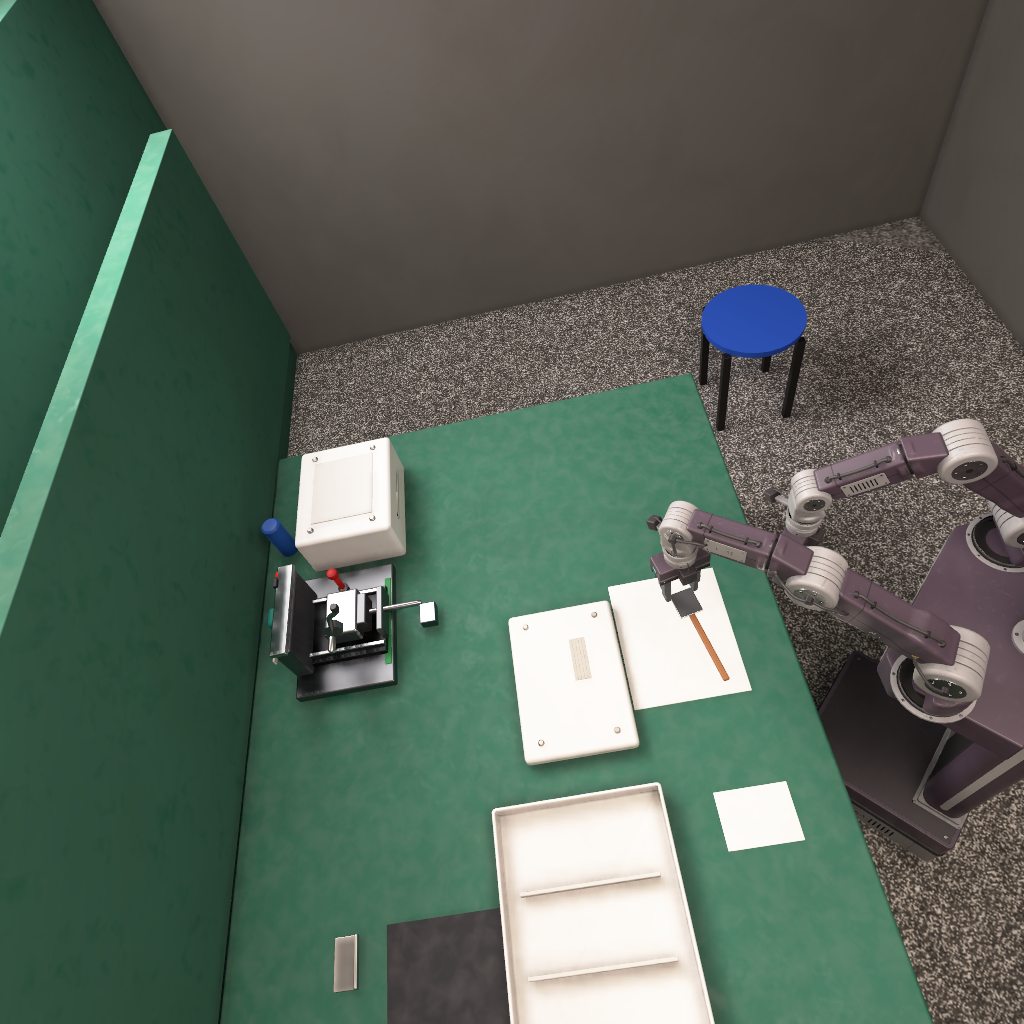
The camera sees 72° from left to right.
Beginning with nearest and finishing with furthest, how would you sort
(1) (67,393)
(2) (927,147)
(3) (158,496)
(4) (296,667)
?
(1) (67,393), (3) (158,496), (4) (296,667), (2) (927,147)

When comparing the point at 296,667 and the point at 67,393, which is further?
the point at 296,667

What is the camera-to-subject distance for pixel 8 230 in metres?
1.84

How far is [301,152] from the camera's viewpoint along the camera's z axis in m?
2.97

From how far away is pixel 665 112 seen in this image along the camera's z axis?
3.00m

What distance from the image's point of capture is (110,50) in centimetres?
252.3

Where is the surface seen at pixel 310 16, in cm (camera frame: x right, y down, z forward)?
(-73.8, -181.4, 258.0)

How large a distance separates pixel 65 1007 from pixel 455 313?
322.2 cm

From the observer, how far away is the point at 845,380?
3.07m

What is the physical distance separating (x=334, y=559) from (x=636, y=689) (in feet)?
3.02

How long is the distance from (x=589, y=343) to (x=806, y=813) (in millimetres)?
2477

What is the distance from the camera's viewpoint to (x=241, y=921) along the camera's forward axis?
1.59m

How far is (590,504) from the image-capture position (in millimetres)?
2048

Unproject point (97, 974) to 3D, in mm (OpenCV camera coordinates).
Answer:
(-700, 782, 1191)

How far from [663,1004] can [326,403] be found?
2.95 metres

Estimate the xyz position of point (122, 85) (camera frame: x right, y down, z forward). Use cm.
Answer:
(-141.3, -154.8, 255.8)

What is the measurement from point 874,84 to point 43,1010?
12.920 feet

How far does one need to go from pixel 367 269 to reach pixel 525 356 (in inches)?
34.72

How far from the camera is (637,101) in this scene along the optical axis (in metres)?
2.95

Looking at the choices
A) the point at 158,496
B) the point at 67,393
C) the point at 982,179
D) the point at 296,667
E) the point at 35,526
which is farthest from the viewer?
the point at 982,179

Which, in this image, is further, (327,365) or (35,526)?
(327,365)

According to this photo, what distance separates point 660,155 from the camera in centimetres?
315.5

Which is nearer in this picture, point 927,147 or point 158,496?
point 158,496
